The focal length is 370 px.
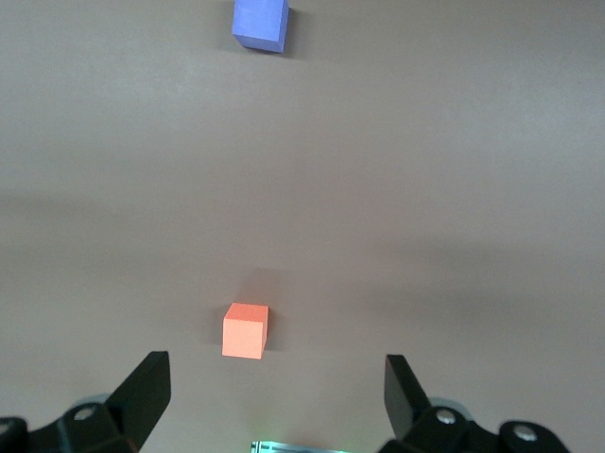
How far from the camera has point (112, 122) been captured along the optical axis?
0.54m

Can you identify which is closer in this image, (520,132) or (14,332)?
(520,132)

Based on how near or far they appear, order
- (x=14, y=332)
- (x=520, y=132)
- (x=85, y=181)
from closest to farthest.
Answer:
(x=520, y=132), (x=85, y=181), (x=14, y=332)

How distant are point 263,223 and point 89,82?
32.8cm

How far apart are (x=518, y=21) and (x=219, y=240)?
1.736ft

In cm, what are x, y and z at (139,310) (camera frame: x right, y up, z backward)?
(-27.8, -13.8, -61.1)

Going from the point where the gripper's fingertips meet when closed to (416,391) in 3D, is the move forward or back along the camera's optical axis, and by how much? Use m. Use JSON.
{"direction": "back", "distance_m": 0.048}

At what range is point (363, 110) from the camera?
52.7cm

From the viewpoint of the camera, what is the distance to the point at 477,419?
24.93 inches

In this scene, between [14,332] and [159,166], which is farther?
[14,332]

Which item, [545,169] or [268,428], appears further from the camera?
[268,428]

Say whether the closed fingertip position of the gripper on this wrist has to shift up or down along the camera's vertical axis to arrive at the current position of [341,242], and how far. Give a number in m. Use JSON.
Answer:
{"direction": "up", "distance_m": 0.038}

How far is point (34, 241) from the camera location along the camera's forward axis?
59.0cm

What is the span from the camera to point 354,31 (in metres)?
0.51

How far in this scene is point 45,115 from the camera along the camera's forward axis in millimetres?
545

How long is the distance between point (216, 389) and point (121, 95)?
1.657 ft

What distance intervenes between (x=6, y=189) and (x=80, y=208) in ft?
0.40

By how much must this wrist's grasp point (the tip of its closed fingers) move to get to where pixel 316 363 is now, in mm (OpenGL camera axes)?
(30, -172, -459)

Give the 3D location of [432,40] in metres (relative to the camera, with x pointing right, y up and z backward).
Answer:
(0.177, 0.261, -0.503)

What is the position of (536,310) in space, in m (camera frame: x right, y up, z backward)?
(0.373, -0.133, -0.585)

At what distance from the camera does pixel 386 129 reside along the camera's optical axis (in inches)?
20.95

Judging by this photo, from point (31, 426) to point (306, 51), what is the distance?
81.0 centimetres

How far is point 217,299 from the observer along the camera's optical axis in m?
0.60

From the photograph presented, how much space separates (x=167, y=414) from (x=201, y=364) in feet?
0.41

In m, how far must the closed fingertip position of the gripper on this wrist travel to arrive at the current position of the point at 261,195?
0.41

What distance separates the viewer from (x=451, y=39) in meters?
0.50

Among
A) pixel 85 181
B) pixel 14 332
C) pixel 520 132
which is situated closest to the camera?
pixel 520 132
